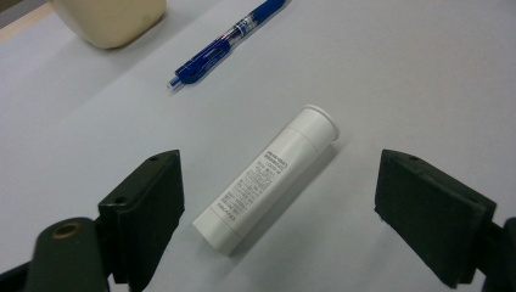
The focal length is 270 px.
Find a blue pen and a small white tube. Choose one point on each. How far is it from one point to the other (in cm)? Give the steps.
Blue pen: at (190, 72), depth ≈ 20.3 cm
Small white tube: at (237, 209), depth ≈ 12.5 cm
Difference in the image plane ≈ 9.7 cm
Depth difference = 20.3 - 12.5 = 7.8 cm
Total distance = sqrt(difference in the image plane^2 + depth difference^2) = sqrt(9.7^2 + 7.8^2) = 12.4 cm
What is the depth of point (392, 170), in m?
0.09
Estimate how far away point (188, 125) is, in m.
0.18
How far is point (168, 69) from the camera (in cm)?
22.0
